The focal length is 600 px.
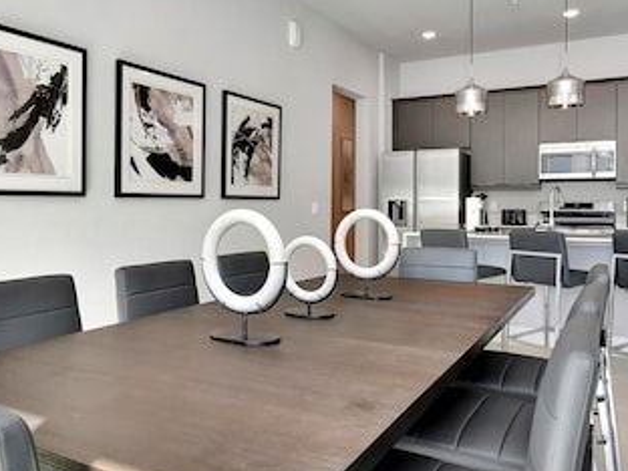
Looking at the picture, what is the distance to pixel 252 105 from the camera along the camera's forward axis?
435cm

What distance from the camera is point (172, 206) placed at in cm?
365

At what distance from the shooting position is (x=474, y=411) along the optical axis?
1753mm

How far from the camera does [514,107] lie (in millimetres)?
6513

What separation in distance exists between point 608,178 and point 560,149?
0.53 metres

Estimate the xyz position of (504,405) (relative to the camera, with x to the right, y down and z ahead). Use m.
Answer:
(0.55, 0.49, 1.80)

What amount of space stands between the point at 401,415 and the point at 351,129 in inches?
220

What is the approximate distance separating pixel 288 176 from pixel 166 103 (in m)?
1.58

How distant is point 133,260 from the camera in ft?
11.2

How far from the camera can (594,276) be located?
68.2 inches

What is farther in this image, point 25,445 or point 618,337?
point 618,337

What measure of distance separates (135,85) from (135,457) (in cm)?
282

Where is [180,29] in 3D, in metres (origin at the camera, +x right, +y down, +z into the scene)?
(-0.84, -1.29, 3.63)

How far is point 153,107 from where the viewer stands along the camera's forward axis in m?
3.44

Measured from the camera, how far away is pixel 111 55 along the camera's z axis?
316cm

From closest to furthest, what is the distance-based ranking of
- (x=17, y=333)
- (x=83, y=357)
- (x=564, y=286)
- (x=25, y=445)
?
(x=25, y=445)
(x=83, y=357)
(x=17, y=333)
(x=564, y=286)

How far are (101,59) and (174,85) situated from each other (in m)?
0.55

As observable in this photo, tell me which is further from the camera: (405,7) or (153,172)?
(405,7)

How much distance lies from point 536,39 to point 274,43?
3152 millimetres

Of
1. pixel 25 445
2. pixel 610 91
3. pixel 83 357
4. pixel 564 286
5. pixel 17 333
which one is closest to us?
pixel 25 445

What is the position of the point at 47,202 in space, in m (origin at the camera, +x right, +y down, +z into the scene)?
(-1.31, -0.16, 2.85)

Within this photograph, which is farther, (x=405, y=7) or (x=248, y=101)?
(x=405, y=7)

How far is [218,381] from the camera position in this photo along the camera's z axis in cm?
123
